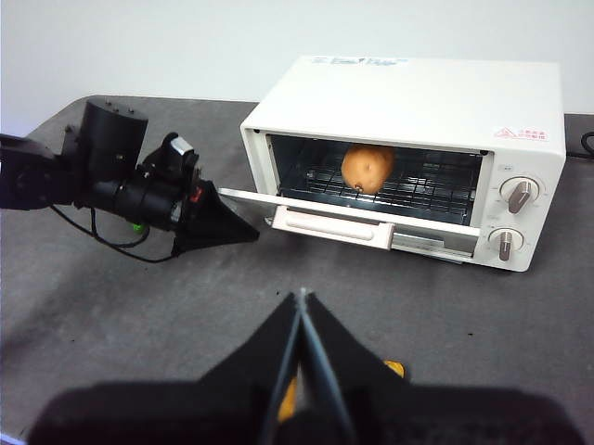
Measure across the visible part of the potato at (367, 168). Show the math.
Actual size ~ 6.2 cm
Edge pixels: (341, 165), (391, 172)
Apparent size = sqrt((391 - 341)**2 + (172 - 165)**2) = 50 px
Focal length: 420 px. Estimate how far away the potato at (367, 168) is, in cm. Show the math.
Distance = focal length * actual size / apparent size = 420 * 6.2 / 50 = 52.1 cm
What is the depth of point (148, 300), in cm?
59.2
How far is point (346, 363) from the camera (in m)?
0.09
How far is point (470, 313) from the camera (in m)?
0.52
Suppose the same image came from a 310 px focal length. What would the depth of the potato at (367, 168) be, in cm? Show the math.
Distance = focal length * actual size / apparent size = 310 * 6.2 / 50 = 38.4 cm
